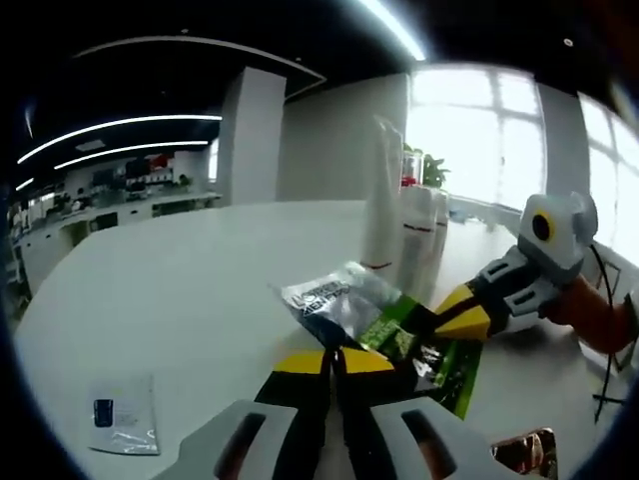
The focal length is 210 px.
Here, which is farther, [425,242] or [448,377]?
[425,242]

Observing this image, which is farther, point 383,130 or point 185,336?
point 383,130

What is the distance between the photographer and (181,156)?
3.869 m

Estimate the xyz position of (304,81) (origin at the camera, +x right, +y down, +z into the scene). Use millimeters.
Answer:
(-393, -2627, 2476)

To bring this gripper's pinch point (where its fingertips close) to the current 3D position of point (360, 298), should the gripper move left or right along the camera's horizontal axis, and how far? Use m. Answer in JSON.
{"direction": "right", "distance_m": 0.025}

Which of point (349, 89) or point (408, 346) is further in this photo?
point (349, 89)

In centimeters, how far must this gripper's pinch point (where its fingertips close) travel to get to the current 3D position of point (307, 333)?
3.7

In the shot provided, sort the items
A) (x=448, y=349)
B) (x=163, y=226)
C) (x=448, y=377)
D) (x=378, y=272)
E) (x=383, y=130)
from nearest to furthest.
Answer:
1. (x=448, y=377)
2. (x=448, y=349)
3. (x=383, y=130)
4. (x=378, y=272)
5. (x=163, y=226)

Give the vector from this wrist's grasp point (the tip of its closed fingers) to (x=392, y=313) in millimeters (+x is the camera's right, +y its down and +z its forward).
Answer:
(48, -6, 20)

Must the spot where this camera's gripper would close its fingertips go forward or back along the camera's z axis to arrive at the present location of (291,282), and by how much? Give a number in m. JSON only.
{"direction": "forward", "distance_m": 0.111}

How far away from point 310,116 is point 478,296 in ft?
11.386

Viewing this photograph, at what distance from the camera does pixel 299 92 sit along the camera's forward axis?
2.669 m

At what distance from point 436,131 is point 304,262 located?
2.486 meters

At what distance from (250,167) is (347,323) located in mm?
2746

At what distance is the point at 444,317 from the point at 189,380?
0.190 m

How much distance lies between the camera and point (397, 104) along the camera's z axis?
2037 millimetres

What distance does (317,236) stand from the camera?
0.429 metres

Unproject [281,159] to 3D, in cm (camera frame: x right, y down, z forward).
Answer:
(-84.3, -160.6, 338.1)

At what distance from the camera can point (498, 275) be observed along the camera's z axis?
0.146 m

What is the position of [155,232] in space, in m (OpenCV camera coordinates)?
(-0.447, -0.050, 0.405)

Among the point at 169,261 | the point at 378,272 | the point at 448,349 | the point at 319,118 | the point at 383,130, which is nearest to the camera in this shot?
the point at 448,349

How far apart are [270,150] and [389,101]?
169.7cm

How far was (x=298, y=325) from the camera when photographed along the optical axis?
0.164m

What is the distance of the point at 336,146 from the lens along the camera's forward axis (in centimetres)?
267.9

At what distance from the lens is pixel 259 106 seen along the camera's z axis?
85.61 inches

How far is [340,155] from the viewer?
2.682m

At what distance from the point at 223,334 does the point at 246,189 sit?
8.795 feet
